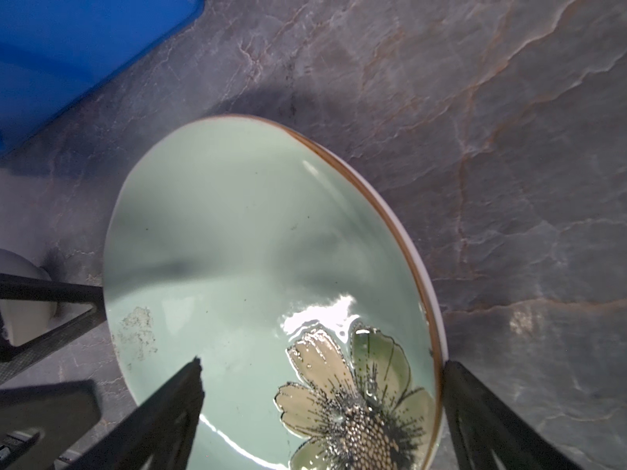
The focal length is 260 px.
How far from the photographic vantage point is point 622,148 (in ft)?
0.281

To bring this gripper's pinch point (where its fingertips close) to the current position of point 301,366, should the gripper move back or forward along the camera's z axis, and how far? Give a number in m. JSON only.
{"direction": "forward", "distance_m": 0.041}

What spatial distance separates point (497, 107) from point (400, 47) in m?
0.046

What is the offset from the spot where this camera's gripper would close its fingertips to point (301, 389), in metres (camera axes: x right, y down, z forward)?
(-0.008, 0.027, 0.042)

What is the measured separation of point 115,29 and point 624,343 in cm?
26.9

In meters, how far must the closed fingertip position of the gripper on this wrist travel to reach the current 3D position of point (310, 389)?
0.046

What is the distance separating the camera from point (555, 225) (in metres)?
0.096

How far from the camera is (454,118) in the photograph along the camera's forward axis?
0.345 ft

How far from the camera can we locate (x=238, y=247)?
144 mm

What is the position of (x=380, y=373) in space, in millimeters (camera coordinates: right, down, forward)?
(28, 53, 109)

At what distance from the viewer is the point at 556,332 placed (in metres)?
0.101

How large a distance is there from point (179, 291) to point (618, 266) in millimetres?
209

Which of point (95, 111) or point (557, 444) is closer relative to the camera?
point (557, 444)

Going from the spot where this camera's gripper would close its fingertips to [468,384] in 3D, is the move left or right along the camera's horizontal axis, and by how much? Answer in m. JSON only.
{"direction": "right", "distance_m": 0.045}

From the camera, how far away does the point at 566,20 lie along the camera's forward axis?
8.7 centimetres

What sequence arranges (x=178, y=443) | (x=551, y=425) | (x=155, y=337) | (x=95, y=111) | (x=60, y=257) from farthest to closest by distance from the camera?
(x=60, y=257) → (x=95, y=111) → (x=155, y=337) → (x=551, y=425) → (x=178, y=443)

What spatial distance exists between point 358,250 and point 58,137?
0.281 m

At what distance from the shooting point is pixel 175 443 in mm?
83

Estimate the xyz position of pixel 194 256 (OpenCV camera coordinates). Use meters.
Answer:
(-0.070, 0.012, 0.159)

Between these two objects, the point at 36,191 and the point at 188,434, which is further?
the point at 36,191

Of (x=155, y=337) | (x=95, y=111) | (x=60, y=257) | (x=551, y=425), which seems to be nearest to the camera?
(x=551, y=425)

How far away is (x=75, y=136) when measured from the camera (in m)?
0.221

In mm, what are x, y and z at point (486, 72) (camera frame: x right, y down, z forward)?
(68, -59, 98)

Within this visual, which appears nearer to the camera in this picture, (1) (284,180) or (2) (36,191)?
(1) (284,180)

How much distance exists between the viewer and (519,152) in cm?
9.8

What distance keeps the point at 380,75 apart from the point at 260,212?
0.265 ft

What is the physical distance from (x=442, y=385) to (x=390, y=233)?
0.052 meters
